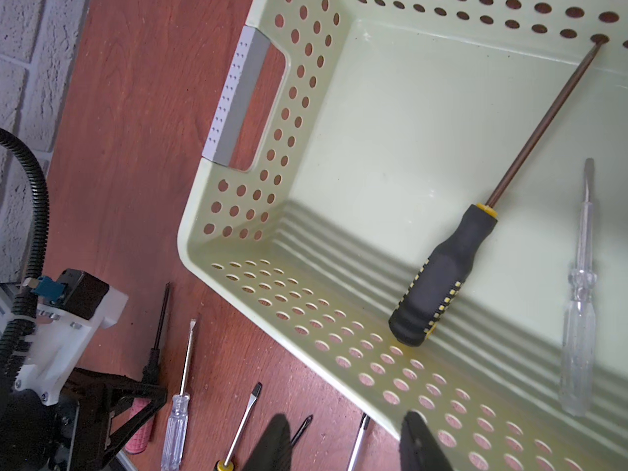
Estimate how far from the lens pixel x=517, y=107 is. Give it in cm. Use a full sentence.
Looking through the camera, pixel x=517, y=107 is about 19.2cm away.
what depth is pixel x=131, y=93 at
Give it in cm. Use a full sentence.
Along the camera's viewing axis, pixel x=131, y=93 is 41.6cm out.
Identify whichever of pixel x=478, y=452 and pixel x=359, y=180 lies farther from the camera. Use a full sentence.
Comparing pixel x=478, y=452 with pixel x=359, y=180, the object at greater depth is pixel x=359, y=180.
Determine whether pixel x=299, y=88 is located at a distance greater than 10cm from the camera. Return a boolean.
True
